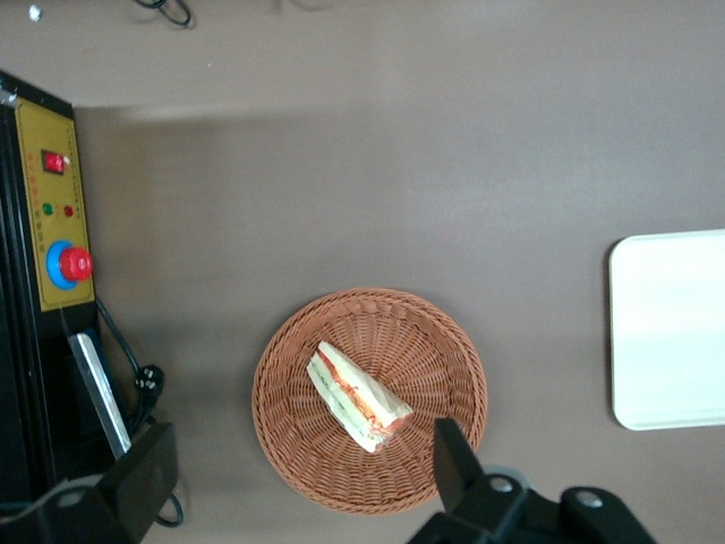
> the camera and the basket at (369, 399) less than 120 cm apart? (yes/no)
Yes.
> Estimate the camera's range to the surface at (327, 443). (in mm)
~595 mm.
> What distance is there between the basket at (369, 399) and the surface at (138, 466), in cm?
~39.6 cm.
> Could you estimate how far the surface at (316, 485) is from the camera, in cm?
~56.3 cm.
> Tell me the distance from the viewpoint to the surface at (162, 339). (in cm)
~59.8 cm.
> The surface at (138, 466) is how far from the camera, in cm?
~11.4 cm.
